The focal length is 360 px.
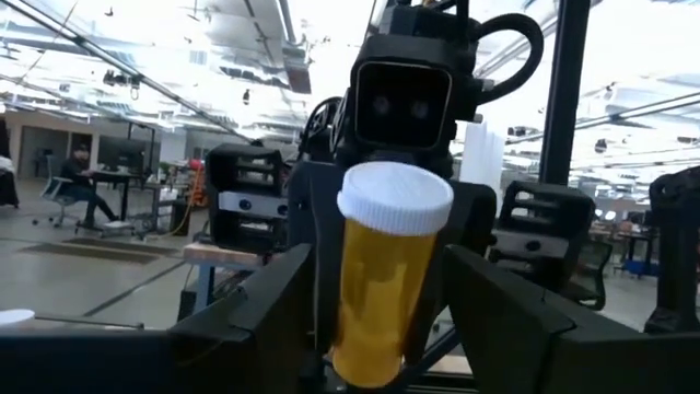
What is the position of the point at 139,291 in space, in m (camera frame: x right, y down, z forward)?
(-1.822, 0.784, 3.007)

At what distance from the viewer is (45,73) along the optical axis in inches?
183.68

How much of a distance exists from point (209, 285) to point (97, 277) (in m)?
2.367

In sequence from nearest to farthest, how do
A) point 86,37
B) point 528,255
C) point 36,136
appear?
1. point 528,255
2. point 86,37
3. point 36,136

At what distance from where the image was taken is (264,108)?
16.697 ft

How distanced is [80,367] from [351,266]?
2.93 inches

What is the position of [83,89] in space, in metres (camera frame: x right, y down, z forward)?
(-3.674, -1.514, 4.791)

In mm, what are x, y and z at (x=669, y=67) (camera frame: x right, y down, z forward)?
(3185, -1330, 3517)

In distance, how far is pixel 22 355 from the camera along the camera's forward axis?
3.4cm

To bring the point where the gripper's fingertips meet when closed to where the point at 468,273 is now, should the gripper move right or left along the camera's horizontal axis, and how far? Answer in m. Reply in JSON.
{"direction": "right", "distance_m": 0.018}

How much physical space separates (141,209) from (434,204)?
18.325 ft

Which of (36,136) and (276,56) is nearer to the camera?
(276,56)

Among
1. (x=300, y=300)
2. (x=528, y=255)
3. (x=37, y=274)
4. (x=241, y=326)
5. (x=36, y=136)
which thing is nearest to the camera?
(x=241, y=326)

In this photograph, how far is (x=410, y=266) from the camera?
10.1 cm

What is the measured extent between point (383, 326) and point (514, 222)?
0.330 feet

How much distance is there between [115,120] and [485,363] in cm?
594.7

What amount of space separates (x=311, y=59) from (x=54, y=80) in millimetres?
3591

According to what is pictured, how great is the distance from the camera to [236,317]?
0.062 meters

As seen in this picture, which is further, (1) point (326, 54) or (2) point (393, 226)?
(1) point (326, 54)

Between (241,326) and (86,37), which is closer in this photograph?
(241,326)

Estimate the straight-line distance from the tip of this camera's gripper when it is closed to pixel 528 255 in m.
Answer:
0.101

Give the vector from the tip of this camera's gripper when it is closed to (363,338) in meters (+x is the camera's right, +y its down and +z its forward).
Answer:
(-0.007, 0.025, 0.002)

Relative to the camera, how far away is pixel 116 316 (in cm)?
253.5

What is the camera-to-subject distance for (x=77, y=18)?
395.6 cm

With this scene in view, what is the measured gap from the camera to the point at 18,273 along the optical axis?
10.031ft

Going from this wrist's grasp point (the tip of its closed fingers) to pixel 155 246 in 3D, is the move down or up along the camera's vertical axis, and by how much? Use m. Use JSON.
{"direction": "down", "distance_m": 0.563}

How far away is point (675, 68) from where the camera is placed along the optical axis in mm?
3525
